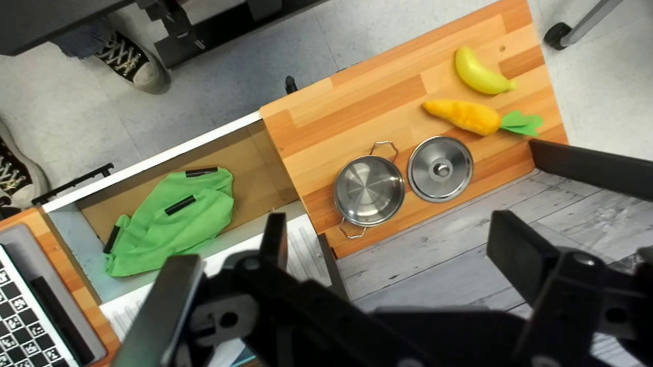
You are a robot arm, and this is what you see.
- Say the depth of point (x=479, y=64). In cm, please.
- Its depth is about 49.0 cm.
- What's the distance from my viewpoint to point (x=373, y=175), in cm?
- 51.9 cm from the camera.
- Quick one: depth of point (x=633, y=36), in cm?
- Estimated at 108.4 cm.
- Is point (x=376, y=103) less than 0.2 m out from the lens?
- Nope
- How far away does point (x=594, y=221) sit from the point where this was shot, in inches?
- Approximately 15.5 in.
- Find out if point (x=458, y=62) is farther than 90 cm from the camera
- Nope
